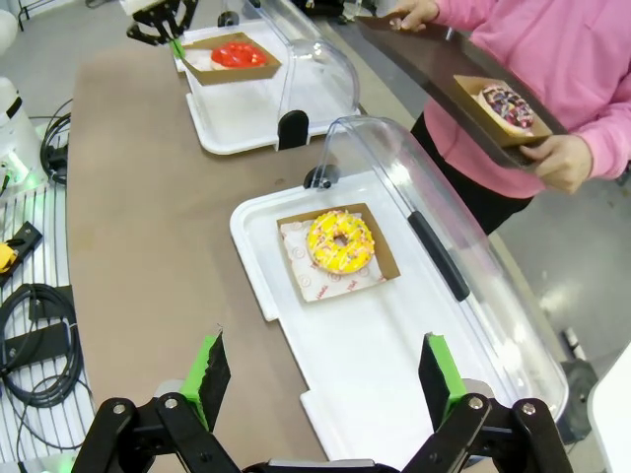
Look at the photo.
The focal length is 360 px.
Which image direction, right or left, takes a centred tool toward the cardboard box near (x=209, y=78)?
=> Left.
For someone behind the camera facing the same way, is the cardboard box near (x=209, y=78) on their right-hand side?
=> No.
